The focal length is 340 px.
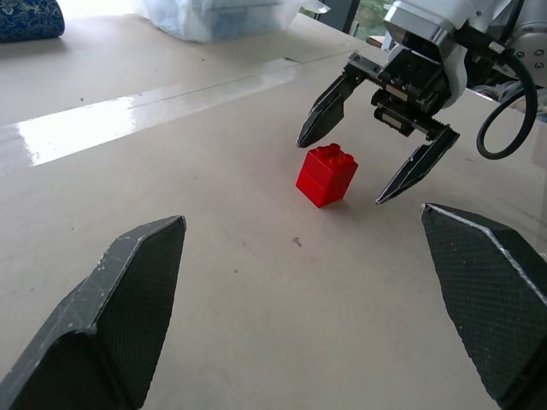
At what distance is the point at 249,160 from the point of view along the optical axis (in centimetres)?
30.5

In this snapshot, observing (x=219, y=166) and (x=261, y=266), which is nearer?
(x=261, y=266)

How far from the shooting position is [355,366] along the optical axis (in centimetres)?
17.9

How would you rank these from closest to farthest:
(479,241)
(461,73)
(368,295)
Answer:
(479,241) < (368,295) < (461,73)

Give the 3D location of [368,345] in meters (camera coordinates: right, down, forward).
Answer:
(0.054, 0.080, 0.191)

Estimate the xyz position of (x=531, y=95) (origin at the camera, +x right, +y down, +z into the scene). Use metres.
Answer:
(0.179, -0.078, 0.231)

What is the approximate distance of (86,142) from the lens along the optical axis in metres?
0.284

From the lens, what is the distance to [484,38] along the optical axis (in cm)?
21.7

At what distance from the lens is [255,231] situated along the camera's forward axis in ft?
0.791

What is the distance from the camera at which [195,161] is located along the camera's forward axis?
0.290 m

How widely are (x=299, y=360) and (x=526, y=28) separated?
0.290 m

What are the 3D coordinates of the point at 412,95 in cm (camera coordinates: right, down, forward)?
(10.2, -8.2, 24.6)

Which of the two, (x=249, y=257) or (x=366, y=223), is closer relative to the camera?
(x=249, y=257)

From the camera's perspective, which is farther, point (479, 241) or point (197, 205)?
point (197, 205)

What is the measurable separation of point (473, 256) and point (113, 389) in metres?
0.081

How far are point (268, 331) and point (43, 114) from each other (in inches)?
11.12

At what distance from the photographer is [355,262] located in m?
0.238

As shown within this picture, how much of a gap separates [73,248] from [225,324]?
105 millimetres

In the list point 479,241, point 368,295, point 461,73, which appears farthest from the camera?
point 461,73

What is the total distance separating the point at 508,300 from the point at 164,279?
0.251 feet

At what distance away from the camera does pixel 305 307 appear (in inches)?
7.93

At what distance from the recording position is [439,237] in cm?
9.3

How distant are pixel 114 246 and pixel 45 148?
0.827ft
